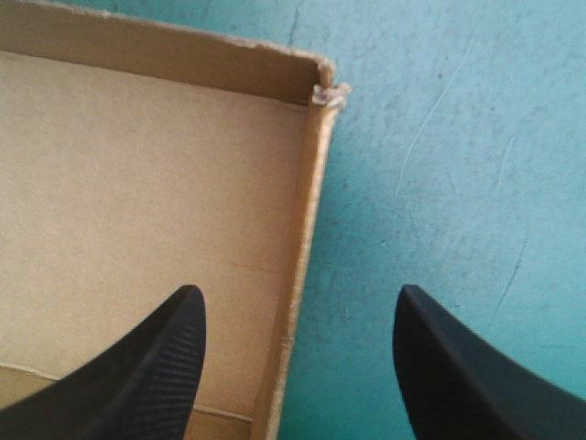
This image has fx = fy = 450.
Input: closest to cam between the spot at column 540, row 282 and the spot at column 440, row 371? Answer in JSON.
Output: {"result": "spot at column 440, row 371"}
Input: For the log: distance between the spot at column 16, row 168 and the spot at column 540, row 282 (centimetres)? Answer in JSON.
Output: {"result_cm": 28.3}
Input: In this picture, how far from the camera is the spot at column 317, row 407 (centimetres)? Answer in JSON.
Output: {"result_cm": 24.7}
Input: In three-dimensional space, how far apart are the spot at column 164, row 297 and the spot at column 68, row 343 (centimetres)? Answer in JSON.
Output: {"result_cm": 6.0}
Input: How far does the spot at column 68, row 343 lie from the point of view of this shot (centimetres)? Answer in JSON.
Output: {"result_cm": 25.0}
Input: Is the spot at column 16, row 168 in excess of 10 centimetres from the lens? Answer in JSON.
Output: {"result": true}
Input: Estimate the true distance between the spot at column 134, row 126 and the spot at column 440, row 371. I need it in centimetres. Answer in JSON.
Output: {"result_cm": 20.5}
